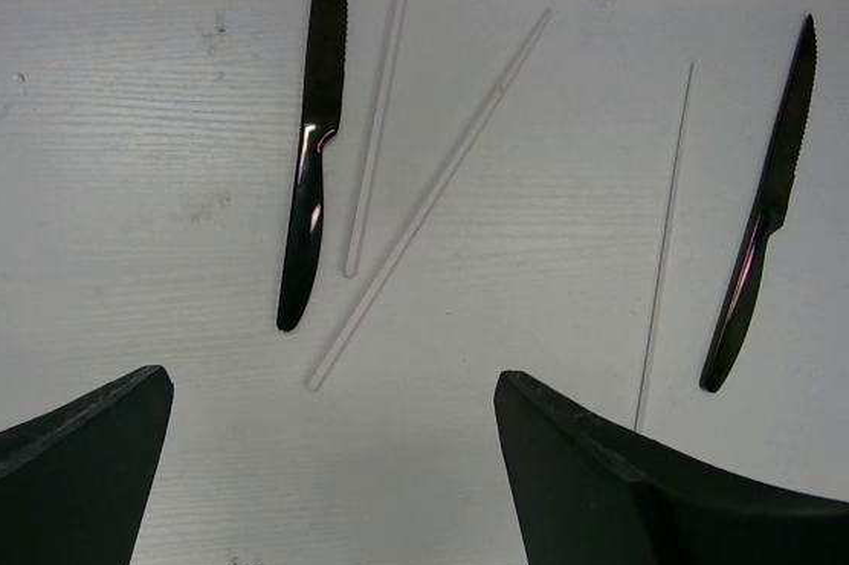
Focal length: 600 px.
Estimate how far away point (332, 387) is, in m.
0.308
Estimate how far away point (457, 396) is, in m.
0.319
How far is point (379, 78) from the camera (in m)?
0.299
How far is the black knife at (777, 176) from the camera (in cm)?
33.6
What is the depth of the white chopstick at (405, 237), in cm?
31.1
